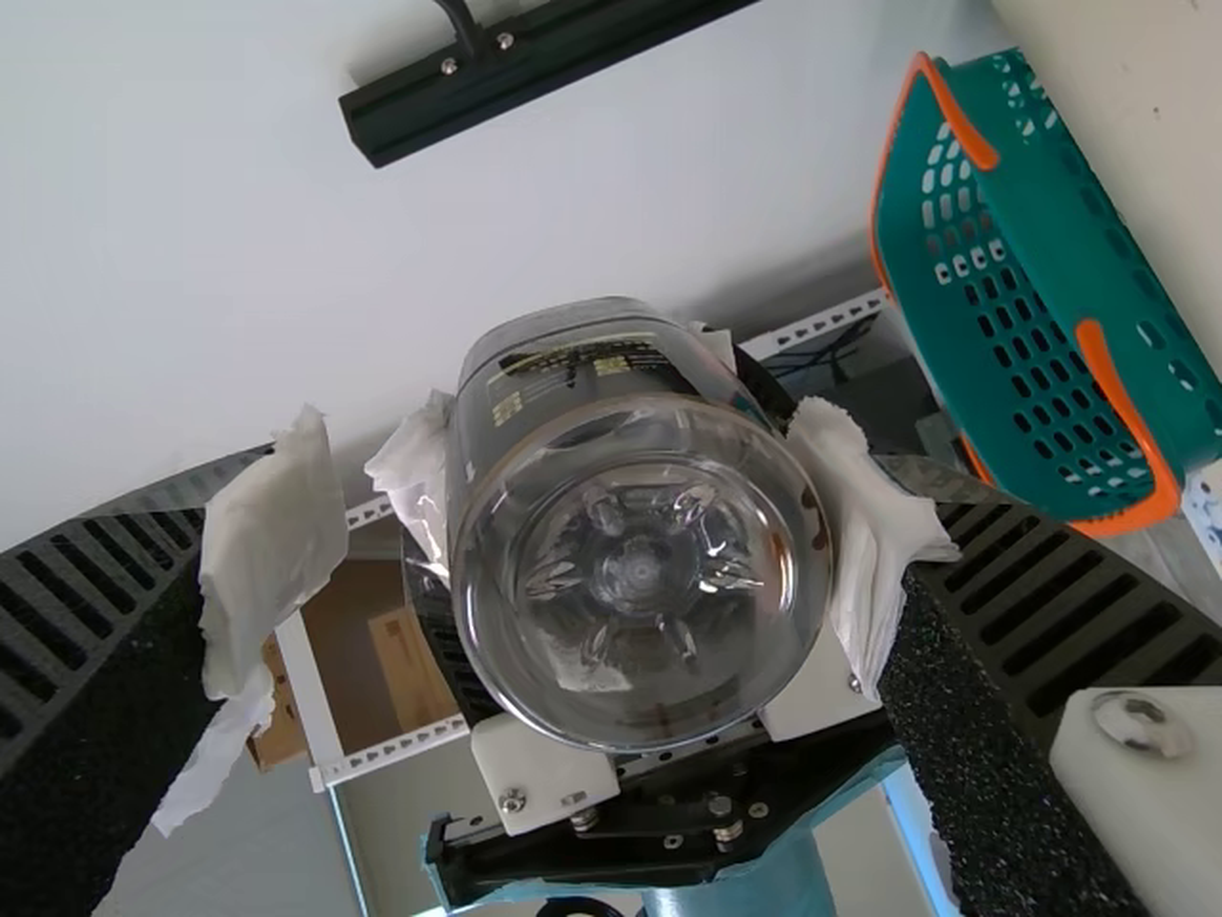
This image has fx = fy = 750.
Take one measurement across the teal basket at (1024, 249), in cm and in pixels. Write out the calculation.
Real size ≈ 38.6 cm
Edge pixels: (902, 97), (1156, 520)
Size in pixels = √((1156 - 902)² + (520 - 97)²) = 493 px
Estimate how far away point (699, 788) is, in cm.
21.7
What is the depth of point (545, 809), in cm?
20.7
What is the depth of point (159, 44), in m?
0.464
